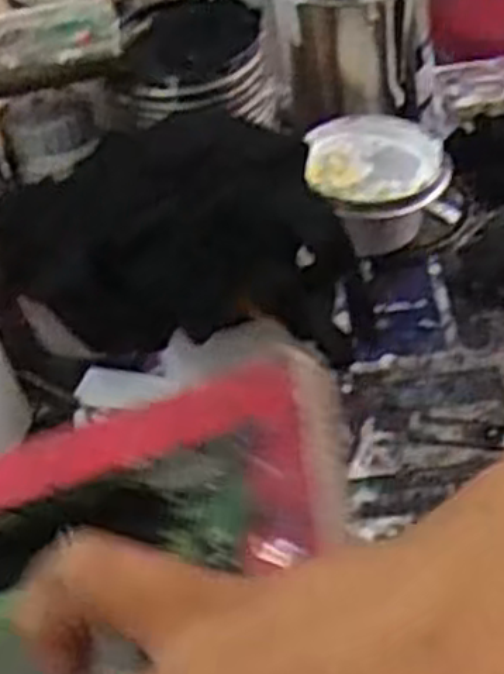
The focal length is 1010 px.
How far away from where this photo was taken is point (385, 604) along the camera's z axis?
21.9 centimetres

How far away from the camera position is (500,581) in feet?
0.718

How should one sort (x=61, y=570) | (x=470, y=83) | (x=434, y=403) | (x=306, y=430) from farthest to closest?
(x=470, y=83) → (x=434, y=403) → (x=306, y=430) → (x=61, y=570)

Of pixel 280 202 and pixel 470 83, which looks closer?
pixel 280 202

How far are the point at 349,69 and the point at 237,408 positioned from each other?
416mm

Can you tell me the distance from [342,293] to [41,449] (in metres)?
0.305

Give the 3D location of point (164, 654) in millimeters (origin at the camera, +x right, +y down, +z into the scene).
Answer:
(-18, 67, 217)

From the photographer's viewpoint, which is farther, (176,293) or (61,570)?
(176,293)

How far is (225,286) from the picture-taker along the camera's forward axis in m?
0.537

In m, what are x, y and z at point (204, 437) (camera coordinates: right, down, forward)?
(-0.016, 0.036, 0.365)

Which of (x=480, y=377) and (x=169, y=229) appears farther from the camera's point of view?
(x=480, y=377)

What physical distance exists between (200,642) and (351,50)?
0.555 meters

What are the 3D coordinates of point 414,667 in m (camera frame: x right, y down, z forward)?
(0.034, 0.068, 0.207)

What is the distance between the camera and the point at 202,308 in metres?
0.540

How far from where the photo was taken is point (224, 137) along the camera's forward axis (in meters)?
0.540

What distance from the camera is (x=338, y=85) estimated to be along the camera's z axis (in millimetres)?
723

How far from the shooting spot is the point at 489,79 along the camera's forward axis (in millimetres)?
835

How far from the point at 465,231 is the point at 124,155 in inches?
10.52

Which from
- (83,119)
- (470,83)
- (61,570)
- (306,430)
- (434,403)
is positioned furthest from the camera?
(470,83)

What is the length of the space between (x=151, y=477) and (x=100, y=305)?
186 millimetres

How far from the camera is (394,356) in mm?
612

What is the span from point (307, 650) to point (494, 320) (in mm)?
442

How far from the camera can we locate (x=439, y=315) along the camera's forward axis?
63.8 centimetres
